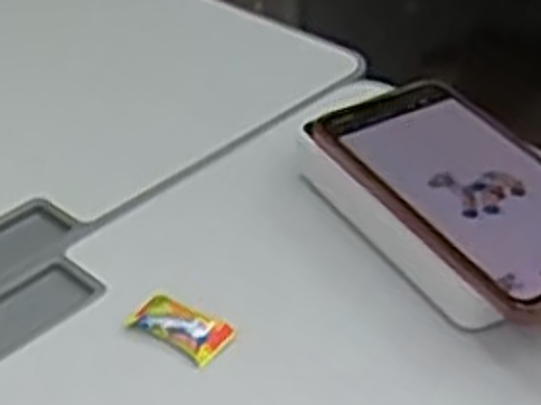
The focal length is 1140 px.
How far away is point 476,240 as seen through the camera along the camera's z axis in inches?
19.34

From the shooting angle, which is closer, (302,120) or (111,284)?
(111,284)

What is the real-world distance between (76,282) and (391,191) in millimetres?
155

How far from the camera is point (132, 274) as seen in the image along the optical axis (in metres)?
0.543

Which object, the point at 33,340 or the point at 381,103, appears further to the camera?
the point at 381,103

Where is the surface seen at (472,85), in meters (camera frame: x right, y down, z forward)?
(0.333, -0.194, 1.920)

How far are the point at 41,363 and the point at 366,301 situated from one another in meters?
0.151

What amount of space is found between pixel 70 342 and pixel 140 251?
0.206 ft

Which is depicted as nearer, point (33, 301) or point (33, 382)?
point (33, 382)

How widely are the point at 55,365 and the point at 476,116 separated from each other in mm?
232

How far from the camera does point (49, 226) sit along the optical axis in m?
0.586

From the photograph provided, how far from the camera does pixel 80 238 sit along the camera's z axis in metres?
0.564

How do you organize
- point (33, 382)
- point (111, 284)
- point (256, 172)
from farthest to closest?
point (256, 172)
point (111, 284)
point (33, 382)

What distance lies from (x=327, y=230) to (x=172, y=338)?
0.350ft

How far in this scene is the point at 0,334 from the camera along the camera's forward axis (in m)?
0.529

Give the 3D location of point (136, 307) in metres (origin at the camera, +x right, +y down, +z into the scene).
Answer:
(-0.062, 0.049, 0.528)

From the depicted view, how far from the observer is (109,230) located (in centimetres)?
56.6

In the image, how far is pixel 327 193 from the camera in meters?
0.578

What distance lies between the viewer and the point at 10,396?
0.483m

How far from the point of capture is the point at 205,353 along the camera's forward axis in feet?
1.623

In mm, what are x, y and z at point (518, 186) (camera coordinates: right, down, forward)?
(111, -7, 521)

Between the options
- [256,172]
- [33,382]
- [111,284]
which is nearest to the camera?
[33,382]

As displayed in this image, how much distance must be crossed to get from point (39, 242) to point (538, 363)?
0.249m
